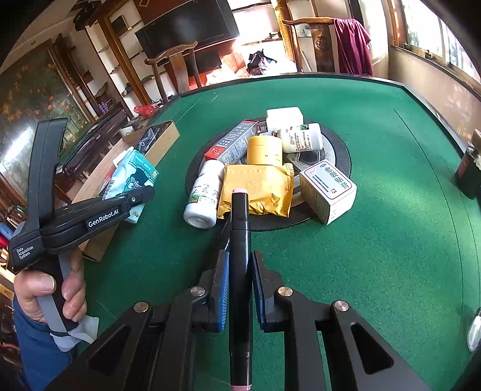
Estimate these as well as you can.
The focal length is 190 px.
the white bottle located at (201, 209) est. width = 0.030 m
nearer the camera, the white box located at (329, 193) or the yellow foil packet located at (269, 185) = the white box
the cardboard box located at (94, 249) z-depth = 0.209 m
